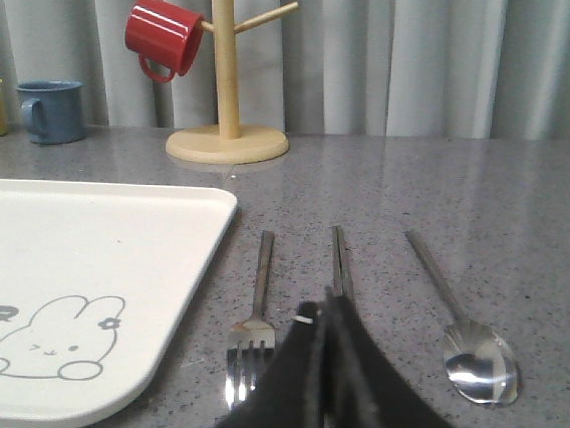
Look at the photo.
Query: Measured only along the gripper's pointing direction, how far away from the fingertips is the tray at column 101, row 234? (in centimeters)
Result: 24.6cm
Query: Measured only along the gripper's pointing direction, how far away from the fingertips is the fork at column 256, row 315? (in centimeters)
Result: 14.3cm
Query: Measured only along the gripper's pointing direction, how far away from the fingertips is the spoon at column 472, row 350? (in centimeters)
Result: 12.1cm
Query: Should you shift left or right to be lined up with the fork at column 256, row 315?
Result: left
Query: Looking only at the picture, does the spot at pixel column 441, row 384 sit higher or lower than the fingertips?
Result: lower
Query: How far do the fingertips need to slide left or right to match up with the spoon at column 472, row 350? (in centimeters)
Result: 7.8cm to the right
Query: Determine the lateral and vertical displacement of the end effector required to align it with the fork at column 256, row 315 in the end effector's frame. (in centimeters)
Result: 3.9cm to the left; 8.8cm down
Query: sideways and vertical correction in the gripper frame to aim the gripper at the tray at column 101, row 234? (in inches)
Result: 6.7in to the left; 3.3in down
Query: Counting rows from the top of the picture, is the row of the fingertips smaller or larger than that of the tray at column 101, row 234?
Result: larger
